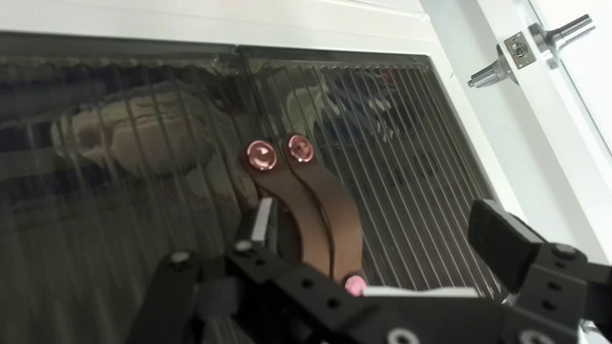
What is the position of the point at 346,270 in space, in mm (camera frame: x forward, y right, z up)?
(165, 19, -46)

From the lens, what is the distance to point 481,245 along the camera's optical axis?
0.498 ft

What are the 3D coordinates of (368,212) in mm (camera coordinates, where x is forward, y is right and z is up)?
(212, 38, -25)

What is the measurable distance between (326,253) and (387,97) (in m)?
0.149

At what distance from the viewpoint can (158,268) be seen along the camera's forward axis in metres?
0.103

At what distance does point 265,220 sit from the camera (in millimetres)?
134

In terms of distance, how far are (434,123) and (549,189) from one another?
1.069 m

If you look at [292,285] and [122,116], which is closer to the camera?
[292,285]

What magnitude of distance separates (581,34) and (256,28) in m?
0.638

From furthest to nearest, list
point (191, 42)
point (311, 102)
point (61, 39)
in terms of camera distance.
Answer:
point (311, 102), point (191, 42), point (61, 39)

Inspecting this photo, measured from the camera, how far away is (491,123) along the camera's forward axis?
1181 mm

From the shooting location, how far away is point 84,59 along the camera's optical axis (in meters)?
0.149

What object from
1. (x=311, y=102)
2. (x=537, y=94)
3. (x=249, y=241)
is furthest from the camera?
(x=537, y=94)

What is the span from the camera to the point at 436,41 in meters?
0.317

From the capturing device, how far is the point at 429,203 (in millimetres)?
248

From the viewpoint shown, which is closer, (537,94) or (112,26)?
(112,26)

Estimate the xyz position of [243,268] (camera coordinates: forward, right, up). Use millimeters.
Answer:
(106, -19, -29)

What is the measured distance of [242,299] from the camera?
0.379 ft

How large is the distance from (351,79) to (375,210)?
9.4 cm

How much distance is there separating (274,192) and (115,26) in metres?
0.103

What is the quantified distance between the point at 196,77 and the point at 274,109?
0.147ft

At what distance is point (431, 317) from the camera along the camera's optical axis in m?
0.089

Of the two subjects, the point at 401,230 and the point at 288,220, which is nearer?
the point at 288,220
